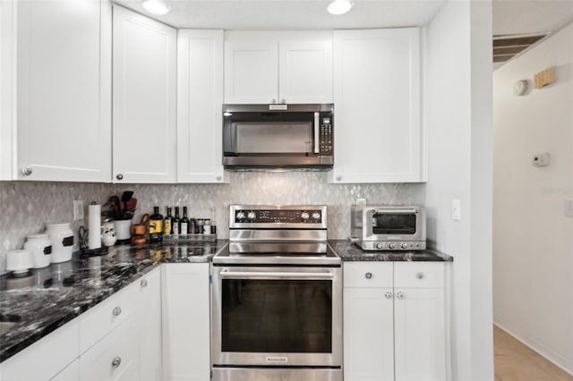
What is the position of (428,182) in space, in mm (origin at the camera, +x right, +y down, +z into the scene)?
(1008, -60, 2016)

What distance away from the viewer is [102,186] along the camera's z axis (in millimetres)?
2119

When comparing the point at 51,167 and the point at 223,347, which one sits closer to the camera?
the point at 51,167

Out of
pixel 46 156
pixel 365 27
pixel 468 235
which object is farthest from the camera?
pixel 365 27

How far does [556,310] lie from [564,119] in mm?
1445

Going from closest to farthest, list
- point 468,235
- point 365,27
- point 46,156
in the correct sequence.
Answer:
1. point 46,156
2. point 468,235
3. point 365,27

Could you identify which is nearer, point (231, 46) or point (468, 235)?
point (468, 235)

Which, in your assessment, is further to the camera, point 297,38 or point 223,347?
point 297,38

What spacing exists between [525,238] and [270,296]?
229cm

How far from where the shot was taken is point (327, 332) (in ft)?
5.61

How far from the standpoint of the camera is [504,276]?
8.86 feet

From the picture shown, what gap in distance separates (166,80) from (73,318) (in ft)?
5.15

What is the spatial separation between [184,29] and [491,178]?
7.15ft

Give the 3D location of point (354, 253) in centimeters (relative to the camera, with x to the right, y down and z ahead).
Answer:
(44, 40, 180)

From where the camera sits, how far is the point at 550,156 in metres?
2.20

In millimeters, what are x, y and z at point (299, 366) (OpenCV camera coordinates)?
(78, 1062, 1712)

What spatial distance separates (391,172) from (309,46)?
3.54 ft

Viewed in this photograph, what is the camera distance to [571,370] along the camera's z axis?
2029mm

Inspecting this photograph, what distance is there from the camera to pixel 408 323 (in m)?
1.70

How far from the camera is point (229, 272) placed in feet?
5.58

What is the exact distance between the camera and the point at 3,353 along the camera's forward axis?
0.72 meters

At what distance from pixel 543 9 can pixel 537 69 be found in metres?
0.59

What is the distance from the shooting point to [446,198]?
1.77 m
